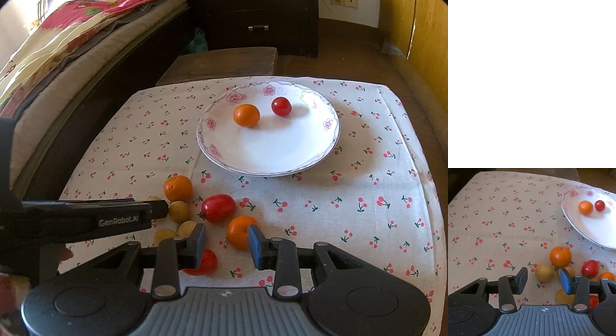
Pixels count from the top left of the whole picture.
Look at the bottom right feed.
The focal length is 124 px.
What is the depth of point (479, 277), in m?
0.164
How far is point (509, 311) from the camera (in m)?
0.058
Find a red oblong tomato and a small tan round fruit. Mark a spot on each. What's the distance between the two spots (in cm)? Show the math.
Red oblong tomato: pixel (590, 269), depth ≈ 18.5 cm
Small tan round fruit: pixel (544, 273), depth ≈ 17.1 cm
Offset across the image ≈ 7.3 cm
Depth offset = 18.5 - 17.1 = 1.4 cm
Total distance = √(offset across the image² + depth offset²) = √(7.3² + 1.4²) = 7.4 cm
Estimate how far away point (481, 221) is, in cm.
21.5
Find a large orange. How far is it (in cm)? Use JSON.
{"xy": [560, 256], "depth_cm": 18.1}
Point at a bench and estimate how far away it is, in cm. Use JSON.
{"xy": [487, 223], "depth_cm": 21.5}
